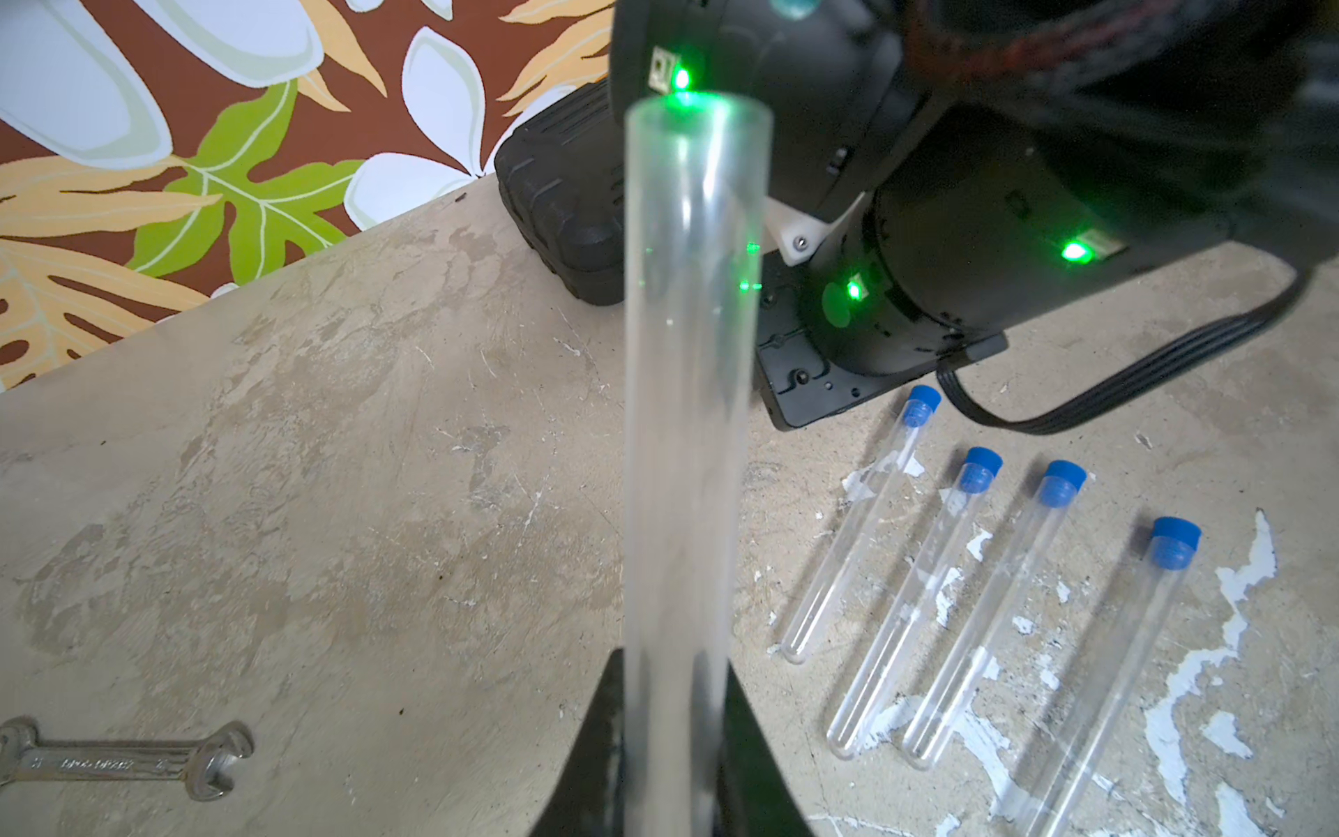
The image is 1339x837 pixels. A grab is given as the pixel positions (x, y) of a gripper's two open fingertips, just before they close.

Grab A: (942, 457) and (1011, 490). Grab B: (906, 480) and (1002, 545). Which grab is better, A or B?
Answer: A

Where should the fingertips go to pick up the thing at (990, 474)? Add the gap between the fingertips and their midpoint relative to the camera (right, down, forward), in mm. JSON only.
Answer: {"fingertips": [[937, 455], [1008, 499]], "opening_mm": 38, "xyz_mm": [165, 32, 254]}

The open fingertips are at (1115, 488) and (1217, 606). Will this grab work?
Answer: Yes

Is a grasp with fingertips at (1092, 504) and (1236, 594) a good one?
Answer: Yes

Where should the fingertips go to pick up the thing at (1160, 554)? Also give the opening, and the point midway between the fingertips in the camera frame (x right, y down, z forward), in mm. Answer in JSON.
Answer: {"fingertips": [[1121, 529], [1209, 568]], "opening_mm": 36, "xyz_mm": [242, 62, 228]}

